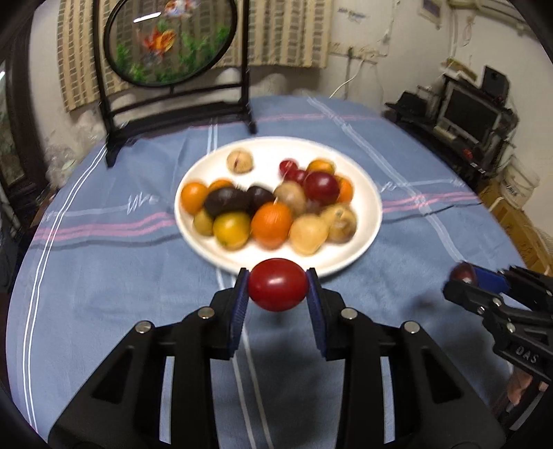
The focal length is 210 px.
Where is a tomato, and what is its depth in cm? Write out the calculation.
Pixel: (277, 284)
Edge pixels: (248, 285), (308, 285)
Size in pixels = 308 − 248 = 60 px
Physical size ≈ 3.1 cm
Distance from the camera = focal length × physical size ÷ size in pixels = 210 × 3.1 ÷ 60 = 10.8 cm
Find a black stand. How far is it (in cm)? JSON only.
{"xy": [118, 136], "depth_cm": 37.5}
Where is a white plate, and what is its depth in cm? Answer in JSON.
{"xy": [268, 150], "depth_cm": 33.8}
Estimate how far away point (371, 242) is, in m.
0.200
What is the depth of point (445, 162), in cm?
80.0
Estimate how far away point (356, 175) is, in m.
0.288
